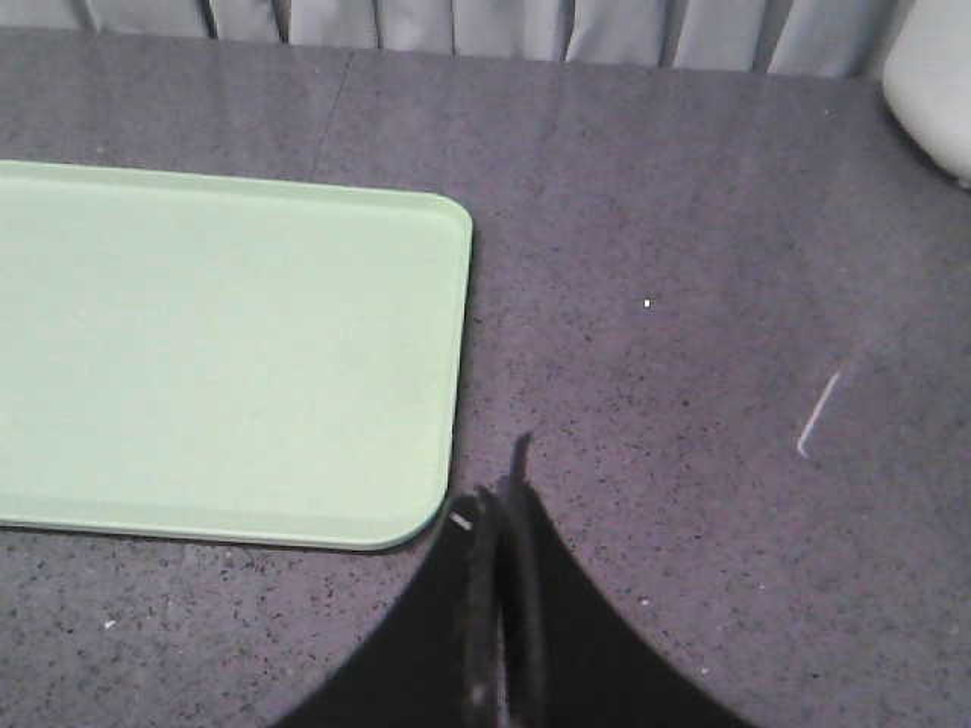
(1) What distance is the tray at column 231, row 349 from the robot's fingertips (metres)? Just the number.
Solution: 0.321
